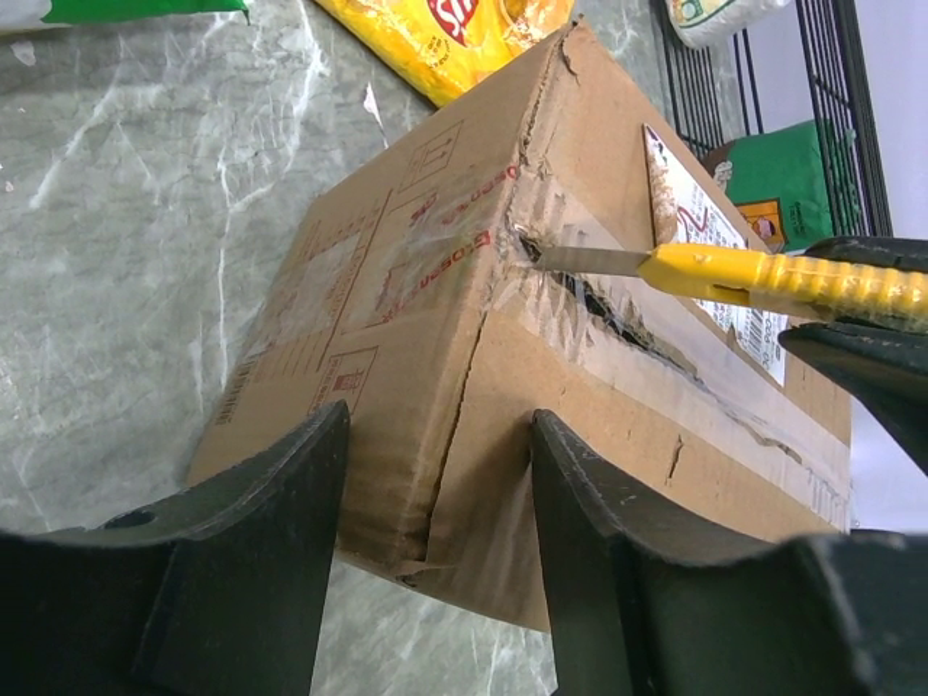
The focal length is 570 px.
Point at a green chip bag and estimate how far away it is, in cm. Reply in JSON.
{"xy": [772, 173], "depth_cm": 53.9}
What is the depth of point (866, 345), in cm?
11.3
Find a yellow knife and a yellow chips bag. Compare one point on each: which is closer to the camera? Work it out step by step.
Yellow knife: pixel (801, 286), depth ~ 11.6 cm
Yellow chips bag: pixel (442, 44), depth ~ 36.0 cm
Comparison: 11.6 < 36.0
Answer: yellow knife
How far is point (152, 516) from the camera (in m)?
0.076
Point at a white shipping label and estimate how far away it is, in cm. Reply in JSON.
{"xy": [701, 221], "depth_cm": 20.7}
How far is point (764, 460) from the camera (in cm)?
21.9
